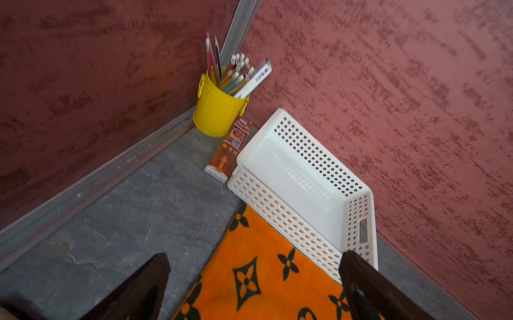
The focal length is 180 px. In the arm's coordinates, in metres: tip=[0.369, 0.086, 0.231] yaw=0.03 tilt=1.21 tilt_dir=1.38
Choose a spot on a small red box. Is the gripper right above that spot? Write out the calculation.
Small red box: pixel (228, 149)
Spot straight below the gripper: (174, 293)
Offset right in the picture ≈ 0.048 m
Offset up in the picture ≈ 0.251 m
Picture right, in the arm's axes = (cos(yaw), sin(yaw)) = (cos(0.03), sin(0.03)) = (1.000, 0.030)
Picture up, in the arm's axes = (-sin(yaw), cos(yaw)) = (-0.030, 1.000)
Move = offset right × picture right + offset up × picture up = 0.048 × (1.000, 0.030) + 0.251 × (-0.030, 1.000) = (0.040, 0.252) m
New position = tip + move = (0.369, 0.086) + (0.040, 0.252) = (0.409, 0.338) m
Length of the move = √(0.040² + 0.252²) = 0.255 m
Lined up (within 0.02 m)? 0.255 ≥ 0.02, so no
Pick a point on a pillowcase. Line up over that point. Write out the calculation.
Pillowcase: pixel (266, 277)
Spot straight below the gripper: (174, 293)
Offset right in the picture ≈ 0.149 m
Offset up in the picture ≈ 0.026 m
Picture right, in the arm's axes = (cos(yaw), sin(yaw)) = (cos(0.03), sin(0.03)) = (1.000, 0.030)
Picture up, in the arm's axes = (-sin(yaw), cos(yaw)) = (-0.030, 1.000)
Move = offset right × picture right + offset up × picture up = 0.149 × (1.000, 0.030) + 0.026 × (-0.030, 1.000) = (0.148, 0.030) m
New position = tip + move = (0.369, 0.086) + (0.148, 0.030) = (0.517, 0.116) m
Length of the move = √(0.148² + 0.030²) = 0.151 m
Lined up before moving (within 0.02 m)? 0.151 ≥ 0.02, so no
